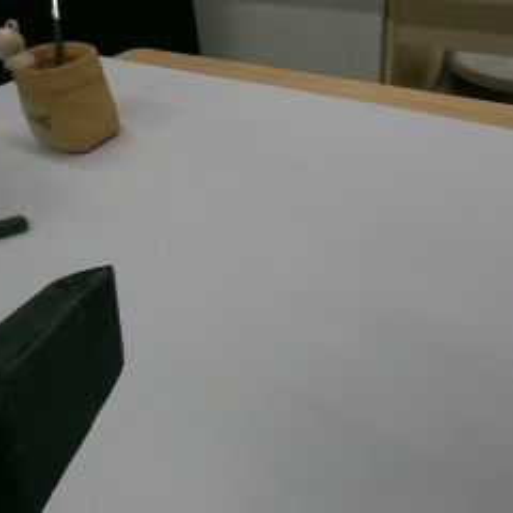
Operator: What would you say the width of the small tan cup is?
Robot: I'd put it at 7.7 cm.
